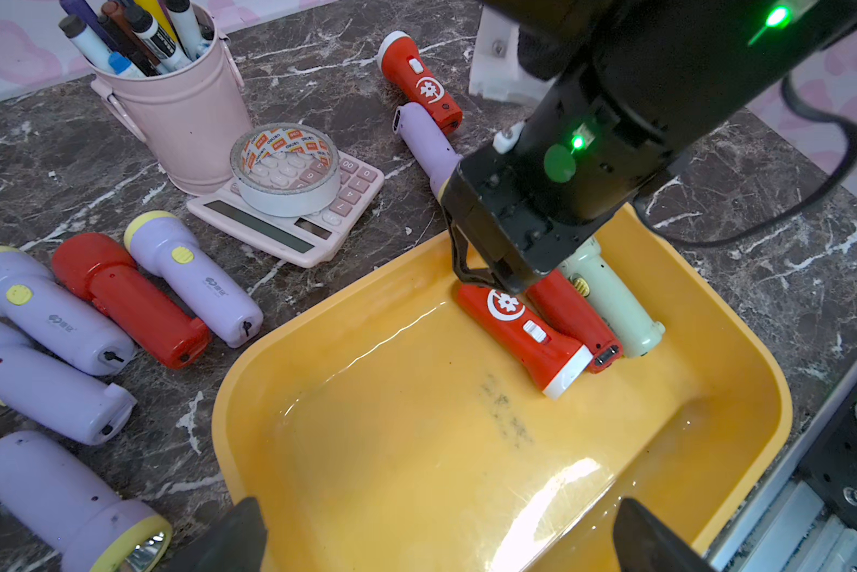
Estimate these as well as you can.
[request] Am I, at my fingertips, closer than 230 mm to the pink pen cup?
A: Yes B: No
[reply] B
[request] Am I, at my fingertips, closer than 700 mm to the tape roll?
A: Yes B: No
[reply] A
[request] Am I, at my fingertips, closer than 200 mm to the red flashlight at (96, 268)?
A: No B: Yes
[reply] A
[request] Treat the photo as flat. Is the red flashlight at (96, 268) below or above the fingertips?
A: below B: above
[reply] B
